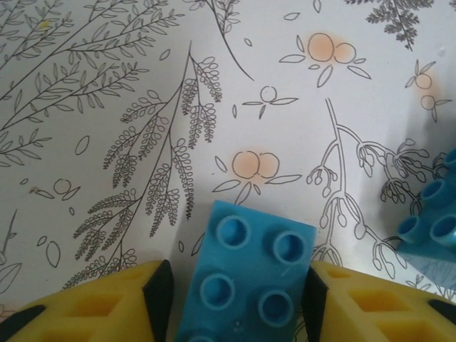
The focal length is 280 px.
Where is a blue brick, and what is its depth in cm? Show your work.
Location: (246, 264)
Opposite edges: (195, 270), (301, 299)
Span in pixels = √((301 − 195)² + (299 − 270)²) = 110 px
True span ≈ 3.0 cm
Depth = focal length × true span ÷ span in pixels = 280 × 3.0 ÷ 110 = 7.6 cm
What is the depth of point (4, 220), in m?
0.097
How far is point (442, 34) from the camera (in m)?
0.114
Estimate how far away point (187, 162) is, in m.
0.102
